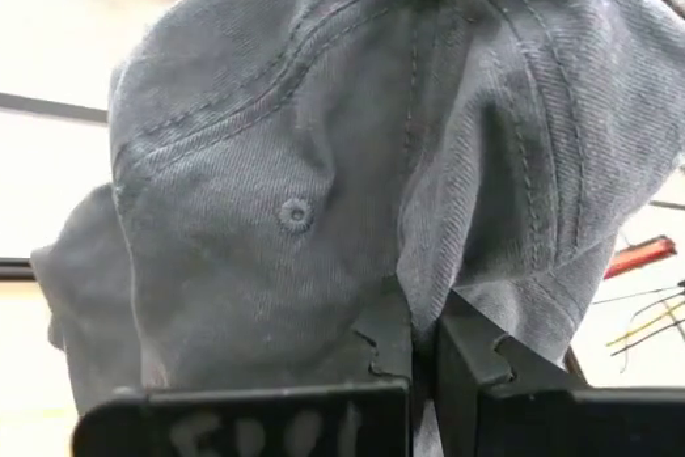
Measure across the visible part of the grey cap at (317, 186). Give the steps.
Physical size ~ 12.6 cm
Edge pixels: (113, 186), (659, 186)
Apparent size = 659 - 113 = 546 px
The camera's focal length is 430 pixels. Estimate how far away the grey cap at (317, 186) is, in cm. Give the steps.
Distance from the camera = focal length * physical size / apparent size = 430 * 12.6 / 546 = 9.9 cm
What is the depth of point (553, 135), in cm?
8.4
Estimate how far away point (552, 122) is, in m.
0.084
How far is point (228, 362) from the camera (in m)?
0.106
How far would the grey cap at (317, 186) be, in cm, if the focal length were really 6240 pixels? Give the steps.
Distance from the camera = focal length * physical size / apparent size = 6240 * 12.6 / 546 = 144.0 cm
